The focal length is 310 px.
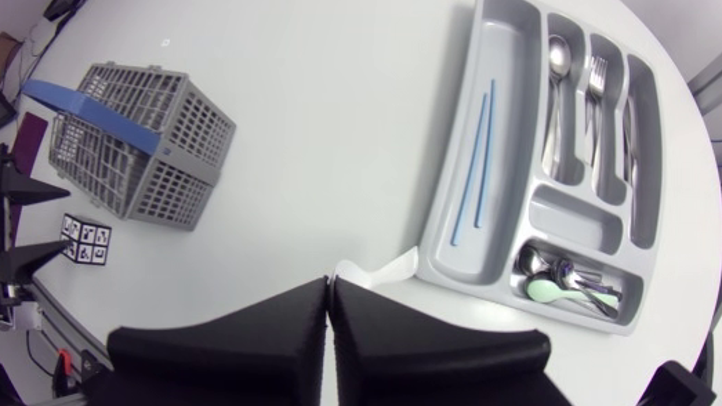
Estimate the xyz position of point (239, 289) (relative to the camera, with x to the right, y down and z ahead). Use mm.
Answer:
(-133, 96, 320)

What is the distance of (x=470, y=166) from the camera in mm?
317

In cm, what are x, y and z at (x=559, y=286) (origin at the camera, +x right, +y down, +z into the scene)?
(20.4, 8.4, 26.5)

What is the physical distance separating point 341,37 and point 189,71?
231mm

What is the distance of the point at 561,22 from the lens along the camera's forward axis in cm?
29.2

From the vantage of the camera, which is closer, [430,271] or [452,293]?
[430,271]

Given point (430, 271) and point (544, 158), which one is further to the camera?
point (544, 158)

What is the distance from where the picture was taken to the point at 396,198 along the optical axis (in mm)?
321

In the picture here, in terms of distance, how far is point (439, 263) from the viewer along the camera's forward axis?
11.88 inches

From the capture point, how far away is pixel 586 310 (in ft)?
0.881

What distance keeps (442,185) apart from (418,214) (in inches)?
1.96

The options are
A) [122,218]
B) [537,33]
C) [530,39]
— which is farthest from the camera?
[530,39]

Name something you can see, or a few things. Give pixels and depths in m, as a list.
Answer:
- tray [459,239]: 0.304 m

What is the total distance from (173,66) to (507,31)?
497mm

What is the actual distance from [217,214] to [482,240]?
0.294m

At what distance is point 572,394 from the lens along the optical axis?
255 mm

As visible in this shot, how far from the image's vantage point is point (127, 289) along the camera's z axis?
334 millimetres

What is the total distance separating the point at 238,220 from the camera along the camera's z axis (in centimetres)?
33.5
